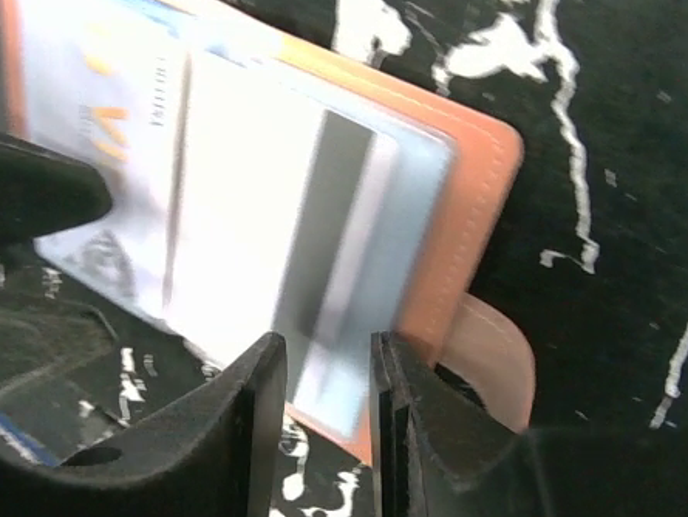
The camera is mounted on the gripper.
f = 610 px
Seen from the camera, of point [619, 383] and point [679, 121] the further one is point [619, 383].
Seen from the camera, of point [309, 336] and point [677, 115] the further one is point [309, 336].
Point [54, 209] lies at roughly 16 centimeters from the camera.
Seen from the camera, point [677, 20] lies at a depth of 10 centimeters.
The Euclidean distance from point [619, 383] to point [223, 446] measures 9 centimeters.
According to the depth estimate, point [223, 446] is 8 centimeters from the camera.
